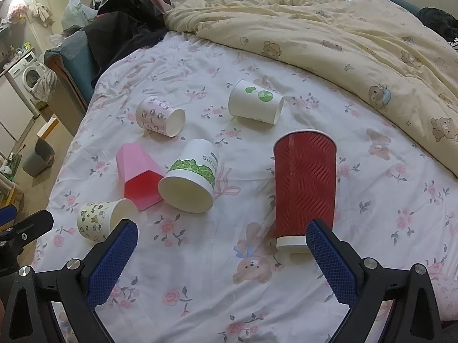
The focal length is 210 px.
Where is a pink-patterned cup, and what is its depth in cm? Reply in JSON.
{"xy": [159, 115], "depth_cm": 33.1}
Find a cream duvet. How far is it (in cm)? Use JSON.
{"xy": [363, 40], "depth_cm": 39.4}
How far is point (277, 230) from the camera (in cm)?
20.7
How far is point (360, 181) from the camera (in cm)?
24.0
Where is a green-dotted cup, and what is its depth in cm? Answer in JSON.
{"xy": [256, 102], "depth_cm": 32.1}
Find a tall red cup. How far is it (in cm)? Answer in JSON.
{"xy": [304, 194], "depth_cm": 19.7}
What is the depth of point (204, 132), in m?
0.358
